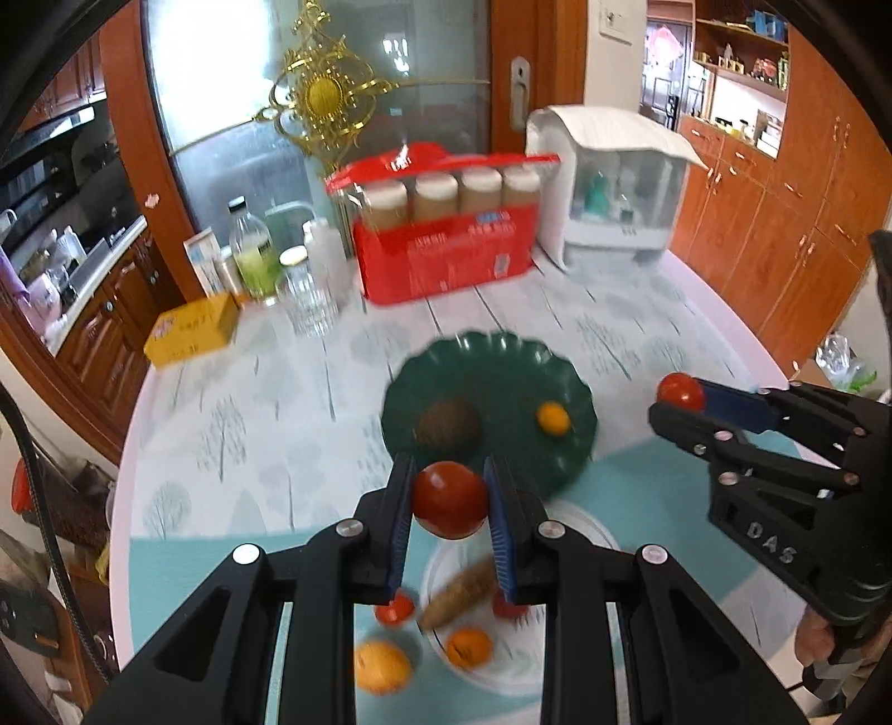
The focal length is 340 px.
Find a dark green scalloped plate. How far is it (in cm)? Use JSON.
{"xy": [502, 357], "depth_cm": 44.0}
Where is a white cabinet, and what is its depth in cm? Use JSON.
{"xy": [619, 184], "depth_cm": 45.5}
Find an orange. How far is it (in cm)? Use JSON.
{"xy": [382, 667], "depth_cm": 19.4}
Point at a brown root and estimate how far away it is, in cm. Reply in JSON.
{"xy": [463, 591], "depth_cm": 25.3}
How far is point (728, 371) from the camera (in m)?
0.425
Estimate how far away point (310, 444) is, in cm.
38.4
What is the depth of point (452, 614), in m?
0.244
